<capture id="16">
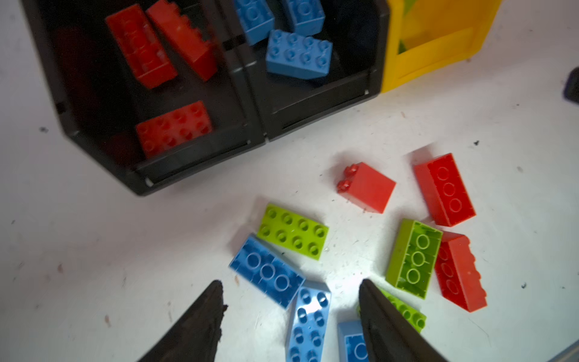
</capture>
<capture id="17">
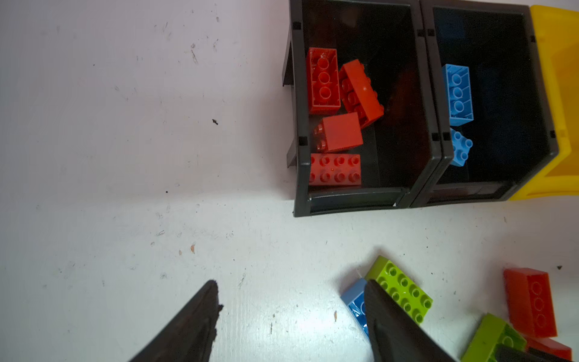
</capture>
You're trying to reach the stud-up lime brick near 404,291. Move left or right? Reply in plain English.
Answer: With respect to the fingers, the stud-up lime brick near 404,291 is located on the right.
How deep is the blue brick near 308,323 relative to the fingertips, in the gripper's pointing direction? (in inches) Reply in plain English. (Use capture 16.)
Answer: Measured along the approach axis, the fingertips are short of the blue brick near 308,323 by 1.9 inches.
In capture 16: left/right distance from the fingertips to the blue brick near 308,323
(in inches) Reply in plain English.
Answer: With respect to the gripper tips, the lateral displacement of the blue brick near 308,323 is 0.7 inches to the right.
